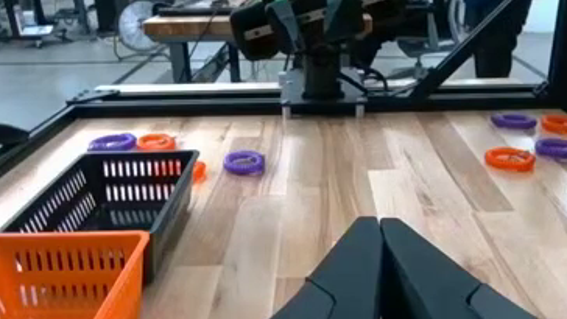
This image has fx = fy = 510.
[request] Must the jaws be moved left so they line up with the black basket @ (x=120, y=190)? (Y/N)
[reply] Y.
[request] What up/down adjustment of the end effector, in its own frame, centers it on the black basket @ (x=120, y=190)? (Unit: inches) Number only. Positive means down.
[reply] 5.6
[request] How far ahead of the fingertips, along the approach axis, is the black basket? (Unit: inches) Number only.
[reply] 13.9
